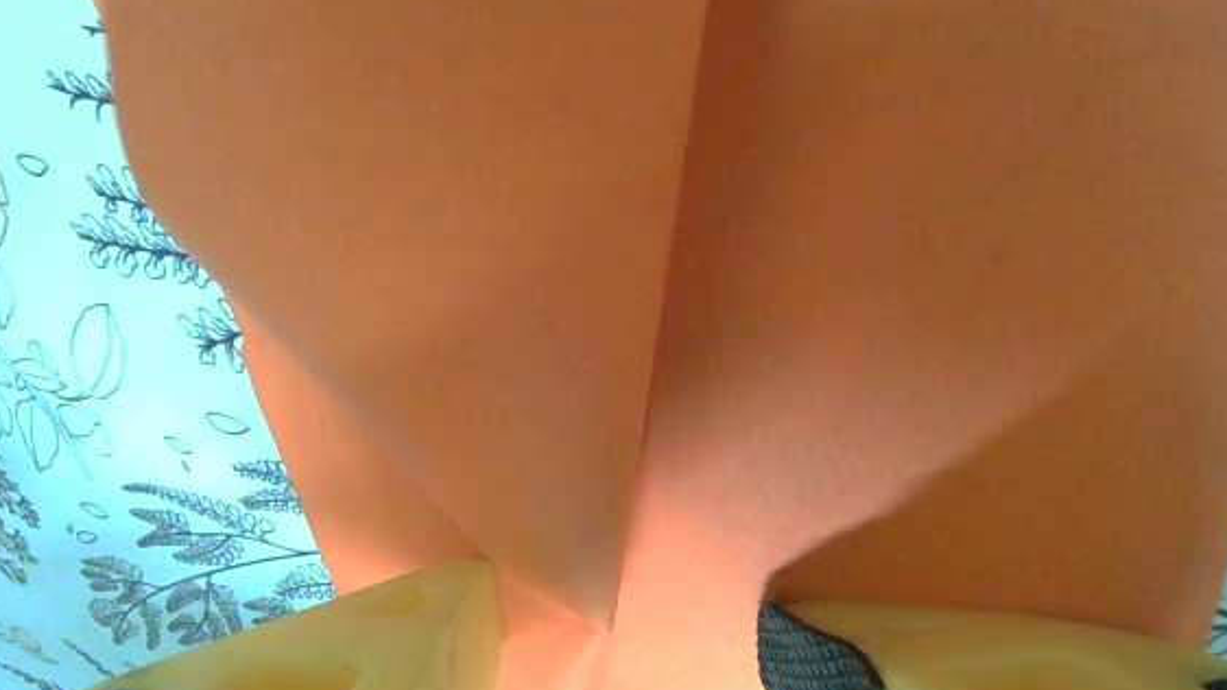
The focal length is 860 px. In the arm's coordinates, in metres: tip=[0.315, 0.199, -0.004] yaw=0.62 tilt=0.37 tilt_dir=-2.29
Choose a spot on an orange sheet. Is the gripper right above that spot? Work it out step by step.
Orange sheet: pixel (732, 171)
Spot straight below the gripper: (670, 592)
Gap right in the picture: about 0.007 m
Gap up in the picture: about 0.051 m
Picture right, in the arm's axes = (cos(yaw), sin(yaw)) = (cos(0.62), sin(0.62)) = (0.814, 0.581)
Picture up, in the arm's axes = (-sin(yaw), cos(yaw)) = (-0.581, 0.814)
Move = gap right * picture right + gap up * picture up = 0.007 * (0.814, 0.581) + 0.051 * (-0.581, 0.814) = (-0.024, 0.046) m
Goal = tip + move = (0.315, 0.199) + (-0.024, 0.046) = (0.291, 0.245) m
Distance to move = sqrt((-0.024)^2 + 0.046^2) = 0.052 m
Lined up (within 0.02 m)? 0.052 >= 0.02, so no
